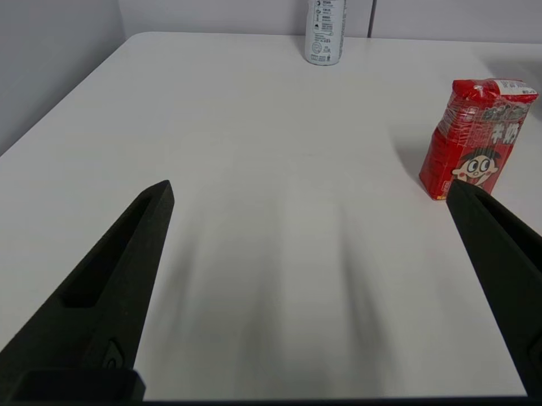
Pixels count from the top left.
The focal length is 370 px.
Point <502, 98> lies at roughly 8.9 in from the camera.
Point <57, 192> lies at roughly 11.2 in from the camera.
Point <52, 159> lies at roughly 12.6 in from the camera.
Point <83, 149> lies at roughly 13.0 in from the camera.
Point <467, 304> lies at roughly 8.2 in from the camera.
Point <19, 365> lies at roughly 2.5 in from the camera.
